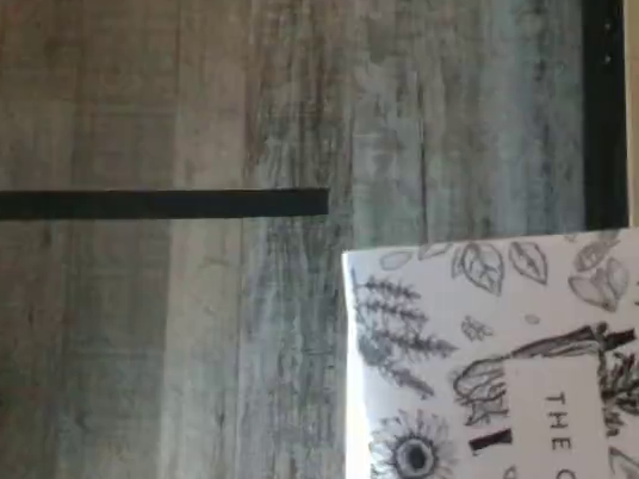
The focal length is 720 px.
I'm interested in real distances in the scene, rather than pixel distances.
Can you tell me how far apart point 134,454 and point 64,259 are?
132 mm

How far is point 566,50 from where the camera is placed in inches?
19.13

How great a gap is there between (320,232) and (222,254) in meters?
0.065

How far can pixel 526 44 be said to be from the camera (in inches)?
19.17

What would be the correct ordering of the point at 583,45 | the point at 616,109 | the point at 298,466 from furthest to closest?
1. the point at 583,45
2. the point at 298,466
3. the point at 616,109

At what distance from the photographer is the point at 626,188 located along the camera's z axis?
0.401 m

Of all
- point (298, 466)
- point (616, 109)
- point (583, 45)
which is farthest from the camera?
point (583, 45)

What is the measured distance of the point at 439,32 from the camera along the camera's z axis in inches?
19.27

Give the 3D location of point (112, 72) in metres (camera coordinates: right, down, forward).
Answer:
(-0.138, -0.112, 0.492)

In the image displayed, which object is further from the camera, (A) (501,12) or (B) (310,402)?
(A) (501,12)

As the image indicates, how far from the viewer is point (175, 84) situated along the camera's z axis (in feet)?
1.605

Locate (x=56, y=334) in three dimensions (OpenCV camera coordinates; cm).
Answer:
(-16.7, 6.0, 46.6)

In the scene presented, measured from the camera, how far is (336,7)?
19.44 inches

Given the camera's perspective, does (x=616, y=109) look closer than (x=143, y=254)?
Yes

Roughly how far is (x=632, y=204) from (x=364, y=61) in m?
0.198

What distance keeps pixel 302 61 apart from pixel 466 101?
0.375 ft

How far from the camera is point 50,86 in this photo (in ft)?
1.612

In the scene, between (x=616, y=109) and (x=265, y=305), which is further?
(x=265, y=305)

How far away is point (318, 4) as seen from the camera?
0.495 metres

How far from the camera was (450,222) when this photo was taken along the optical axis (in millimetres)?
469

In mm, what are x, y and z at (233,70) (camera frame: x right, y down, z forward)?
(-58, -114, 489)

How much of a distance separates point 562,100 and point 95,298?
333 millimetres

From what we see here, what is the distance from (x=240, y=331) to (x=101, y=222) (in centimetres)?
11.6
